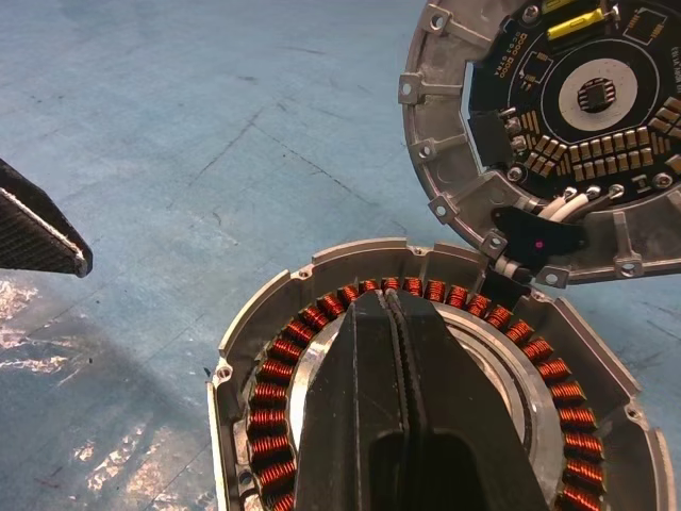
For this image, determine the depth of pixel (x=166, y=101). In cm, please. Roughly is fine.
That's 24 centimetres.
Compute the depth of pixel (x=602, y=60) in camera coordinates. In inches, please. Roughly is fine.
Somewhere near 4 inches.
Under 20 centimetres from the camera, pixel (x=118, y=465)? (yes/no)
Yes
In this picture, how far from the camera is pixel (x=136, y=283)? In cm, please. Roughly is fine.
About 15 centimetres.
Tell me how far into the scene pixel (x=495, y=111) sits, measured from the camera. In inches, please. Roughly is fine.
Its depth is about 4 inches.
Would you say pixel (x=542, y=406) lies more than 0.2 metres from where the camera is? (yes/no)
No
